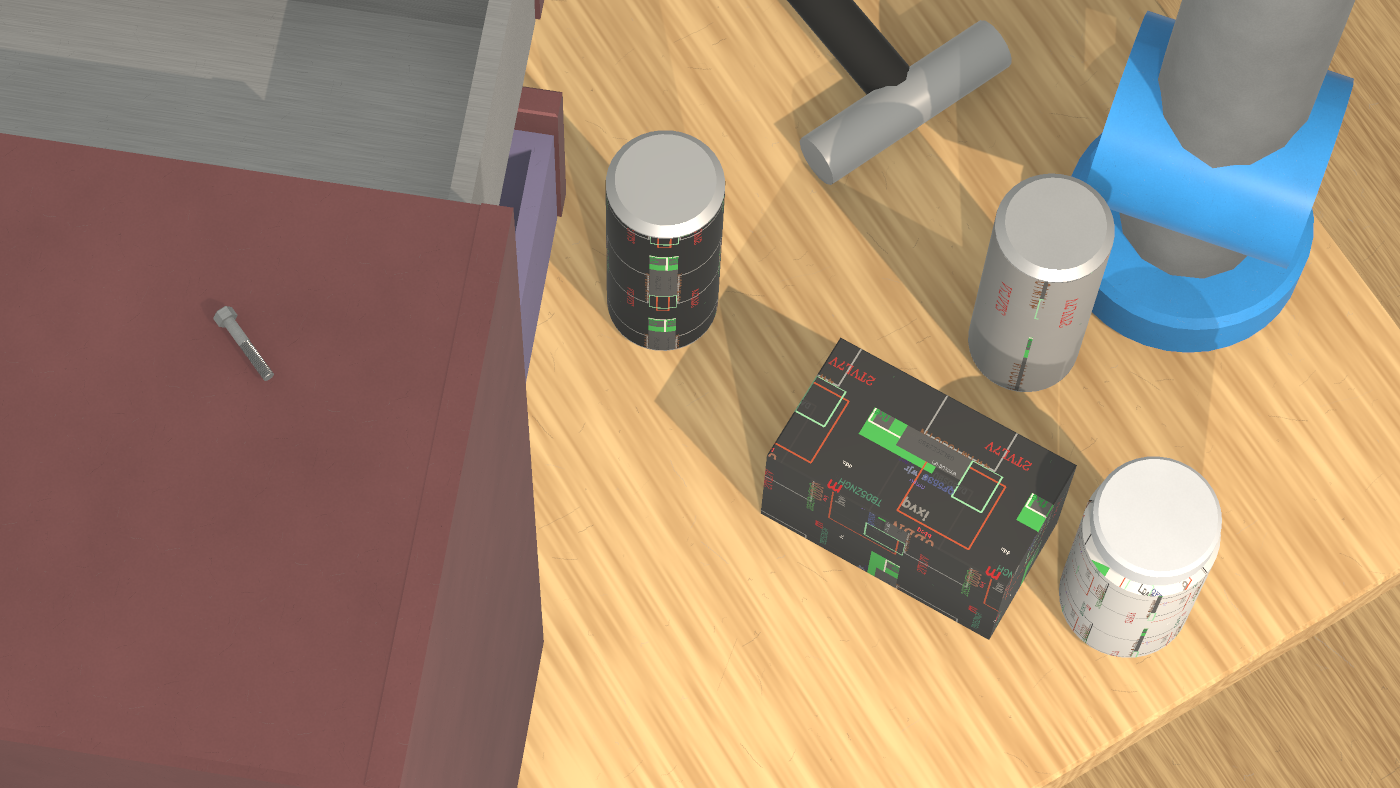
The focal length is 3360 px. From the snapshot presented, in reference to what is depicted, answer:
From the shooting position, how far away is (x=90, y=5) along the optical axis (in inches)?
49.95

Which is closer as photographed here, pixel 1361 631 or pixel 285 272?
pixel 285 272

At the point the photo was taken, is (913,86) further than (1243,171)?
Yes

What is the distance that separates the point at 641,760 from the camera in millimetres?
1522

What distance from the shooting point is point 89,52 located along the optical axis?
1.261 meters

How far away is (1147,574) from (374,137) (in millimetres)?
407

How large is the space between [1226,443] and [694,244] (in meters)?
0.283

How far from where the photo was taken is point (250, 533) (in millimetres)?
1073

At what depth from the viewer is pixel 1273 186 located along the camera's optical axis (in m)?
1.480

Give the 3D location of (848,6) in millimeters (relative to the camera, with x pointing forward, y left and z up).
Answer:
(1645, -73, 190)

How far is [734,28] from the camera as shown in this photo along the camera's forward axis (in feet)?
5.469

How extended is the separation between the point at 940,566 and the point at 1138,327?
0.562 ft

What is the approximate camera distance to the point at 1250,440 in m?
1.588

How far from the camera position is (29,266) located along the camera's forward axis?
110.8 centimetres

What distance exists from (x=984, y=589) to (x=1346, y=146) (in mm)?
983

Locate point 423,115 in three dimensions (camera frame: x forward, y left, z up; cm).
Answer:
(125.4, 10.3, 10.4)

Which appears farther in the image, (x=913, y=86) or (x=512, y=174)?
(x=913, y=86)

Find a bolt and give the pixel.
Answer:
(242, 340)
